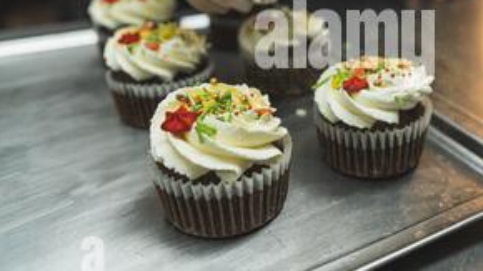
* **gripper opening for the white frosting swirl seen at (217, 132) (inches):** 2.6
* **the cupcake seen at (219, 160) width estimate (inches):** 2.8
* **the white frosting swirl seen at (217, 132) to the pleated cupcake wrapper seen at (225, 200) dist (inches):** 1.3
